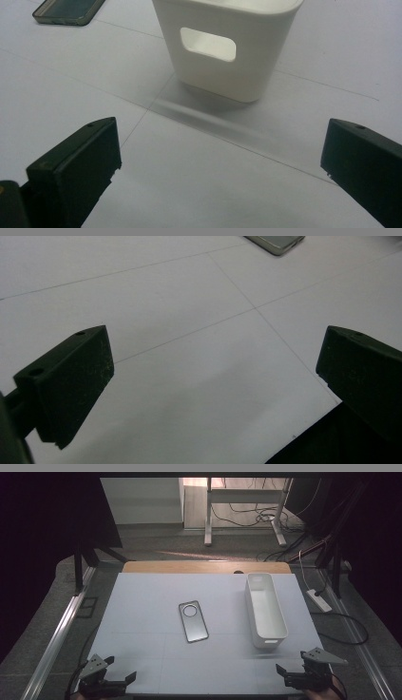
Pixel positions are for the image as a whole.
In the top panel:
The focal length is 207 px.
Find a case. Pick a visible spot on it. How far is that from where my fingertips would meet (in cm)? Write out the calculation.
Where the fingertips would meet: pixel (216, 125), depth: about 11.2 cm
Case: pixel (66, 10), depth: about 27.7 cm
Ahead = object depth - fingertip depth = 27.7 - 11.2 = 16.5 cm
Right of the fingertips: about -19.0 cm
Down from the fingertips: about -14.6 cm
Straight-line distance = sqrt(ahead^2 + right^2 + down^2) = sqrt(16.5^2 + (-19.0)^2 + (-14.6)^2) = 29.1 cm
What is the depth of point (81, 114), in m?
0.20
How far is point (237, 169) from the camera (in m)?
0.16
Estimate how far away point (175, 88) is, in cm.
20.6
